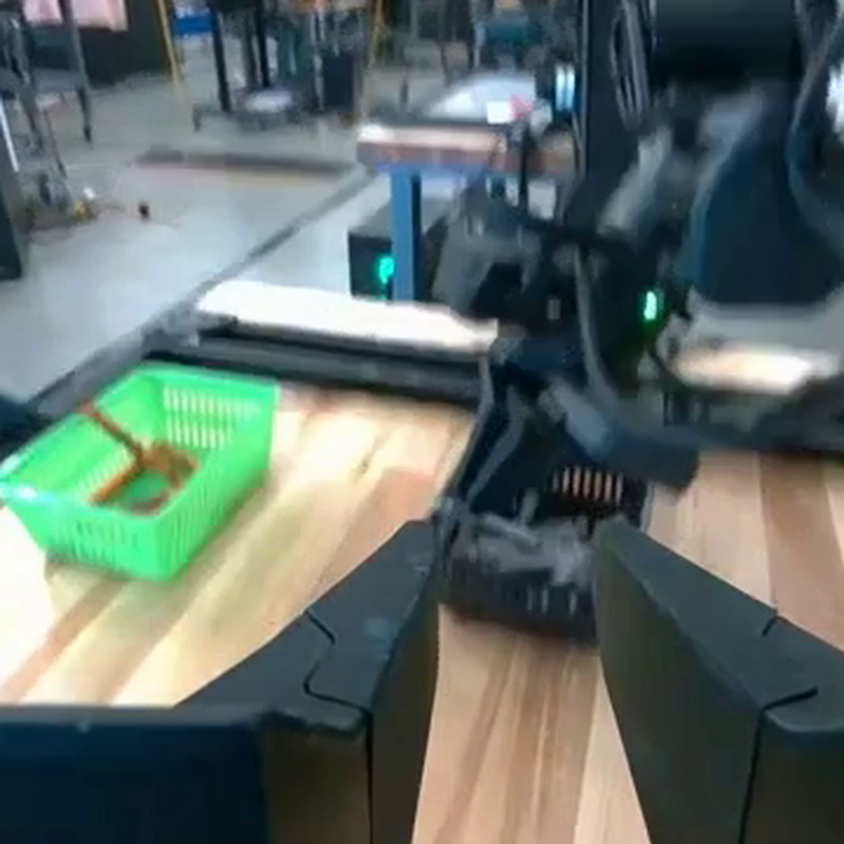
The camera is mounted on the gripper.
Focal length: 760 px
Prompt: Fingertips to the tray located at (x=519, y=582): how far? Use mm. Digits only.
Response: 278

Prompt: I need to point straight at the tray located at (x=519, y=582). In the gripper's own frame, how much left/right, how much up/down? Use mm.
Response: 21 right / 147 down

